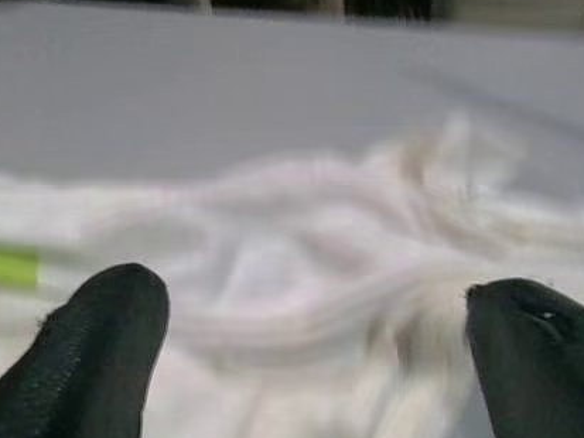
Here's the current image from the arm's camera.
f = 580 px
From the camera, how far is point (x=194, y=257)? -> 0.222 m
distance from camera to point (x=361, y=359)? -> 0.188 m
what depth is point (x=86, y=328) at -> 0.073 m
Point (x=576, y=205) is further than point (x=224, y=362) by how much? -> 0.071 m
what depth is point (x=279, y=271) at -> 0.215 m
